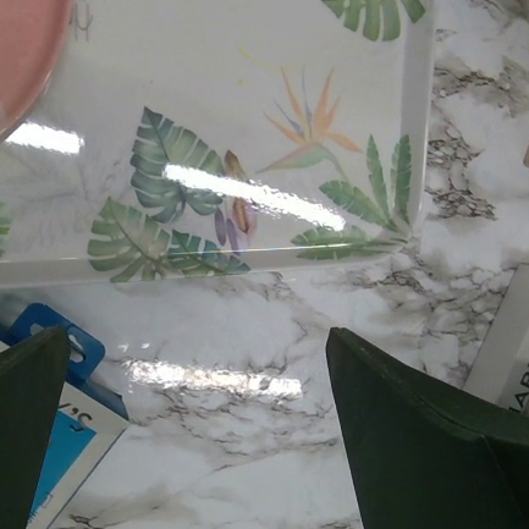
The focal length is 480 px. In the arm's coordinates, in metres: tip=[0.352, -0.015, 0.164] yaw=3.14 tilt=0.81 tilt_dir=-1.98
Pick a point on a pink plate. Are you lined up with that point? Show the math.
Pink plate: at (6, 28)
Going straight down, the gripper lands at: (118, 282)
Gap right in the image ≈ -0.050 m
Gap up in the image ≈ 0.127 m
Image right, in the arm's axes = (cos(yaw), sin(yaw)) = (cos(3.14), sin(3.14)) = (-1.000, 0.002)
Image up, in the arm's axes = (-sin(yaw), cos(yaw)) = (-0.002, -1.000)
Move = gap right × image right + gap up × image up = -0.050 × (-1.000, 0.002) + 0.127 × (-0.002, -1.000) = (0.050, -0.127) m
Goal = tip + move = (0.352, -0.015) + (0.050, -0.127) = (0.402, -0.142) m
Length of the move = √(0.050² + (-0.127)²) = 0.136 m
Lined up (within 0.02 m)? 0.136 ≥ 0.02, so no
